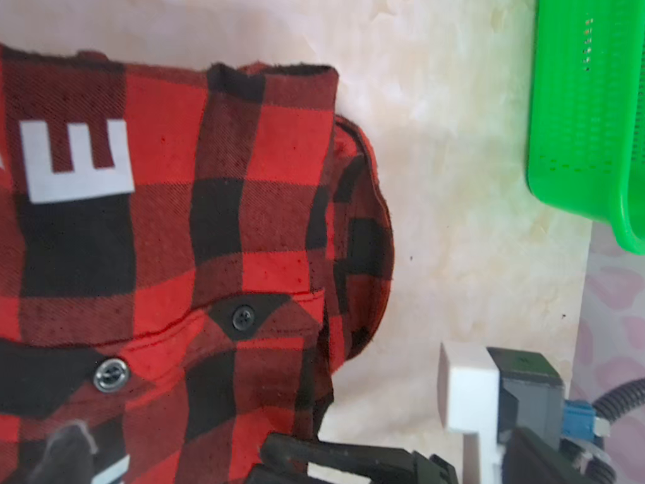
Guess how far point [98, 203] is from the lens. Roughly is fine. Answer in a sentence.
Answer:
From the lens, point [98, 203] is about 145 mm away.
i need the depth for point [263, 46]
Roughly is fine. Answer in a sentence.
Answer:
Point [263, 46] appears at a camera distance of 252 mm.
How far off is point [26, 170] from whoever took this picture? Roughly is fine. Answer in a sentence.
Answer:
The distance from the camera to point [26, 170] comes out to 130 mm.
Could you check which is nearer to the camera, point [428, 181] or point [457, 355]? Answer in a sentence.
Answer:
Measured from the camera, the closer of point [428, 181] and point [457, 355] is point [457, 355].
